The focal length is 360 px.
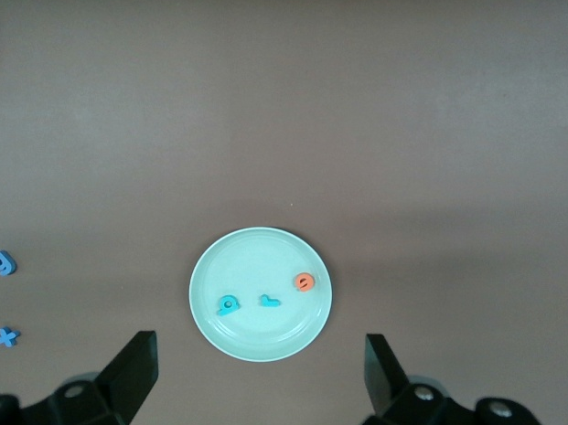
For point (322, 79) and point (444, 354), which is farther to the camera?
point (444, 354)

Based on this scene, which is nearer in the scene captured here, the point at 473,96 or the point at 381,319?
the point at 473,96

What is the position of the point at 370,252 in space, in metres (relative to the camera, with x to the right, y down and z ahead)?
(0.125, 0.058, 0.508)

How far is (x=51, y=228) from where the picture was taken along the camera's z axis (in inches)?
19.75

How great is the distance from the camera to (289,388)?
1.786ft

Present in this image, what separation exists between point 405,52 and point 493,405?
0.466 m

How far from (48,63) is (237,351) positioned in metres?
0.469

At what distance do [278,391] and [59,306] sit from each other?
0.352 m

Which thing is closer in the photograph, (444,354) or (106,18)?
(106,18)

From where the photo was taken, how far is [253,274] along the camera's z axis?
0.509m

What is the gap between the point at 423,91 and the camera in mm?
472

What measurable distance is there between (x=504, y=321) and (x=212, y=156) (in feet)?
1.623

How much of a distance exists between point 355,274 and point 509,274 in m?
0.229

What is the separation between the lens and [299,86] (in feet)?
1.546

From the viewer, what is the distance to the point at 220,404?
54.9cm

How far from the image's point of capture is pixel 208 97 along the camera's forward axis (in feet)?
1.553

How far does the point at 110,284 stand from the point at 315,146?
356 millimetres

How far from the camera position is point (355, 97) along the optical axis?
474mm

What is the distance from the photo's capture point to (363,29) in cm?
46.0

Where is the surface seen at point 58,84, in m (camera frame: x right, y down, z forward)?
(-0.301, -0.171, 0.471)

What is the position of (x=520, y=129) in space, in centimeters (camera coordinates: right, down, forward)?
(32.7, -11.5, 48.1)
